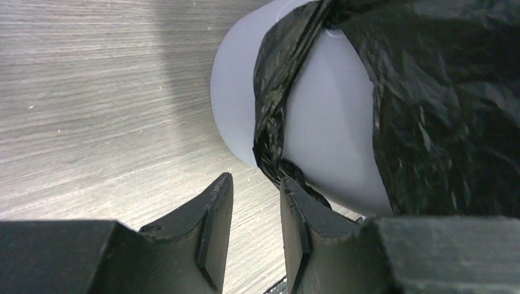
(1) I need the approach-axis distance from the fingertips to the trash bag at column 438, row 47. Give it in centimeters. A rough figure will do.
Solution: 1 cm.
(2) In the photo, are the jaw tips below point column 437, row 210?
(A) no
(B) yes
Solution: A
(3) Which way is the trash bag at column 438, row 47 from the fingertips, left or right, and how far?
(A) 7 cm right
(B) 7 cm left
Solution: A
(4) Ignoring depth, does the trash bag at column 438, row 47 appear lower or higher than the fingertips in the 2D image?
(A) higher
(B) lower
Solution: A
